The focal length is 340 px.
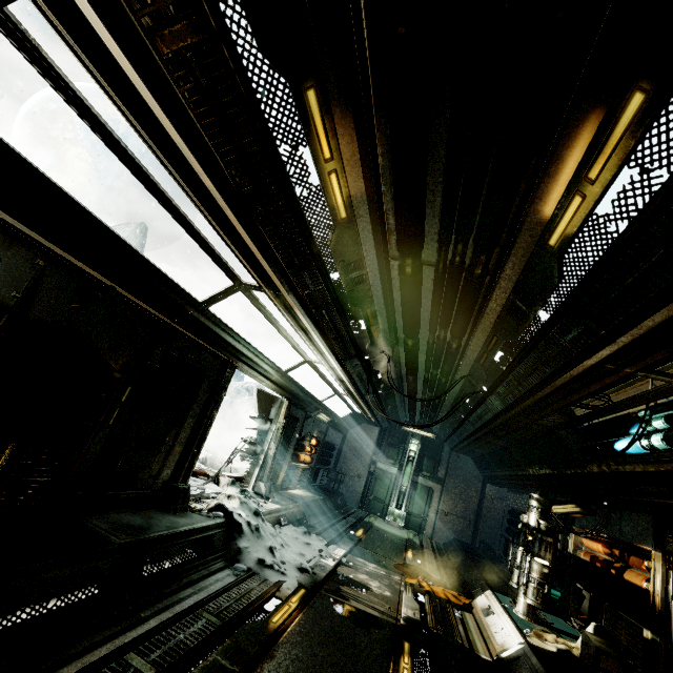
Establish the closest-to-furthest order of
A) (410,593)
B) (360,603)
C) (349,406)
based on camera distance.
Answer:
(360,603) → (410,593) → (349,406)

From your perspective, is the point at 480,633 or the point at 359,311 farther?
the point at 480,633

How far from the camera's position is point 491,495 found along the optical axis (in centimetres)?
1556

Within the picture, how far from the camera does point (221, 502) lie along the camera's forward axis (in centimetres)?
665

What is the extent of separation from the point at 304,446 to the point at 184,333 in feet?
27.0

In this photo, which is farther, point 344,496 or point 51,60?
point 344,496

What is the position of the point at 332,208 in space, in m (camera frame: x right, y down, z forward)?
(-0.04, -1.35, 3.56)

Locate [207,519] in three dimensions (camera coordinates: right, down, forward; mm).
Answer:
(-2267, 3229, 5922)

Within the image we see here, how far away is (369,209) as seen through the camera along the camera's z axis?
364 centimetres

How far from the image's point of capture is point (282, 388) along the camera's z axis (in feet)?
29.8

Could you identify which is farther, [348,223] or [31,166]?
[348,223]

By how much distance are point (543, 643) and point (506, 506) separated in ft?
34.5

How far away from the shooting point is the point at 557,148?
7.79 feet

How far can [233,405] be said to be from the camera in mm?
24562

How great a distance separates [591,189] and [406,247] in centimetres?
167

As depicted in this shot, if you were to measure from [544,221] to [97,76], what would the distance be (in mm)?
3622

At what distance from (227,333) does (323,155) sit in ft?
12.5

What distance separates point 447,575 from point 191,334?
10.1 m

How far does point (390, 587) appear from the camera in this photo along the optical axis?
23.9ft

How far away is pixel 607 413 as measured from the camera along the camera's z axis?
4863mm

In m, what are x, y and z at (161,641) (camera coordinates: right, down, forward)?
(-1.76, 3.07, 3.38)

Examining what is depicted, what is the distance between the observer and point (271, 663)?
3.64 meters

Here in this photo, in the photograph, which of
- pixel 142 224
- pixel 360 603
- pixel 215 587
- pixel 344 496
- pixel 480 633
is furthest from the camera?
pixel 142 224
